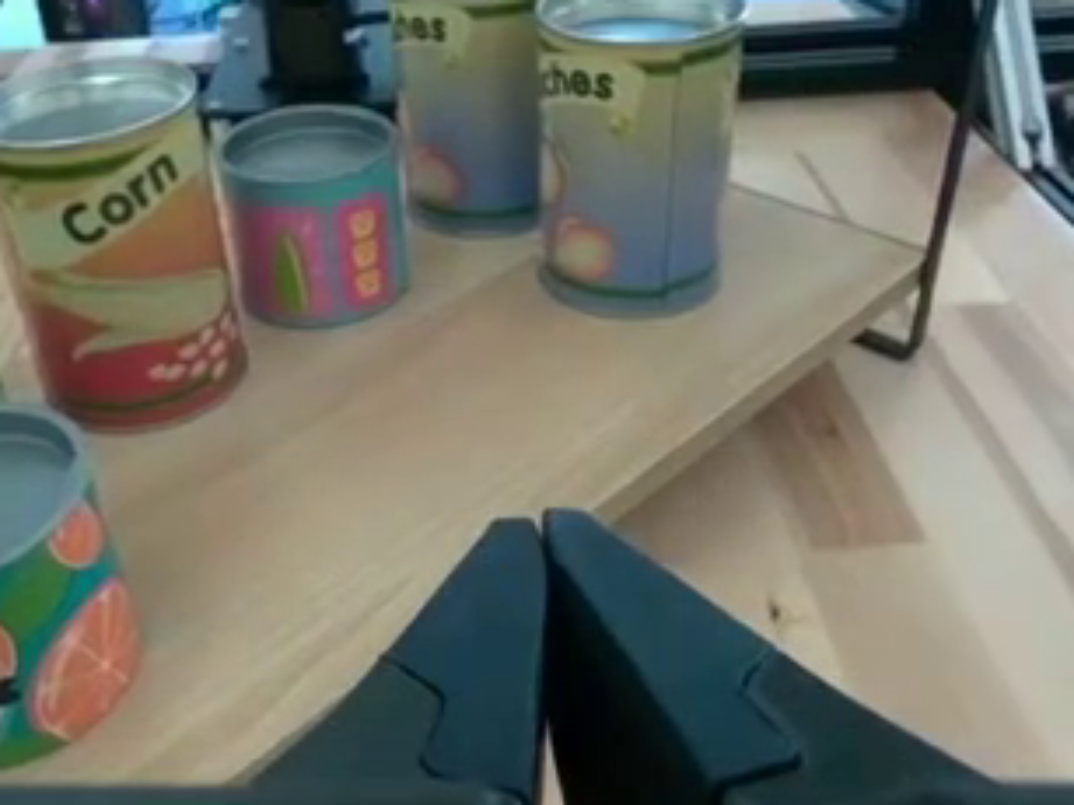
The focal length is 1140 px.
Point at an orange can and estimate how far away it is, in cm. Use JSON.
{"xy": [85, 138], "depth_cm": 30.4}
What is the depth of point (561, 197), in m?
0.382
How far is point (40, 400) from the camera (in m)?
0.369
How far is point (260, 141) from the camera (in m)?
0.398
